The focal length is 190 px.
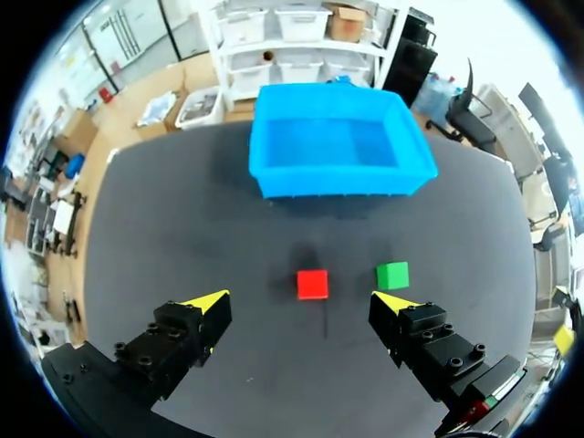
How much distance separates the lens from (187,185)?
10.19 inches

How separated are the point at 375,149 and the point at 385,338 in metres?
0.286

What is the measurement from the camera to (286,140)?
0.279 meters

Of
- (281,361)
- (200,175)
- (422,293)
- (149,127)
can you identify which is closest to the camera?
(281,361)

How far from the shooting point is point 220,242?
0.766 ft

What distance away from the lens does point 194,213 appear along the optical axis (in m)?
0.245

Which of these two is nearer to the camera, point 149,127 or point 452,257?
point 452,257

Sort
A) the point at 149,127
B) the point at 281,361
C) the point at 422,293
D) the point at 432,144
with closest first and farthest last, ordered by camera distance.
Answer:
the point at 281,361 < the point at 422,293 < the point at 432,144 < the point at 149,127

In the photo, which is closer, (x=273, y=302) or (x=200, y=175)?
(x=273, y=302)

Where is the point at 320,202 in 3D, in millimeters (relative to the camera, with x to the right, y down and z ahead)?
(27, -28, 253)

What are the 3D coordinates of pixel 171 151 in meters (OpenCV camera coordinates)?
(-0.239, -0.134, 0.280)

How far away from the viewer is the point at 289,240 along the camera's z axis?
0.775 ft

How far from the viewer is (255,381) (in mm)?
179

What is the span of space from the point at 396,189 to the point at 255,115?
0.211 meters

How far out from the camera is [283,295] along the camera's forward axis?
0.216 metres

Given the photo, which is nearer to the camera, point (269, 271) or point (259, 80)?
point (269, 271)

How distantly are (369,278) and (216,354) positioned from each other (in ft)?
0.718

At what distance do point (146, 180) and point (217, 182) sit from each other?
0.502 ft

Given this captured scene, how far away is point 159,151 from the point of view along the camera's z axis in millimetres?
277

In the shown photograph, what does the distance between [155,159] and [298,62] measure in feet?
3.899

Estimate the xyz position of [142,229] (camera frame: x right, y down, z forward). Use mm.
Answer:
(-248, 10, 228)

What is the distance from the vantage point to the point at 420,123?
129.4 cm

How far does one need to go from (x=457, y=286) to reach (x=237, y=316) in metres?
0.326
